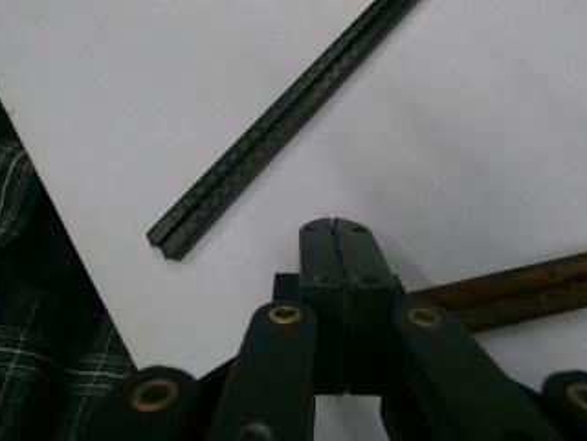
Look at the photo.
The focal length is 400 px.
The range from the camera to point [43, 142] is fifteen centimetres.
Point [57, 138] and point [59, 416] sit about fifteen centimetres from each other.
The range from the camera to point [57, 138] is fifteen centimetres.
The distance from point [376, 136] to point [343, 267] is six centimetres.
Judging by eye, point [307, 138] is thirteen centimetres from the camera.
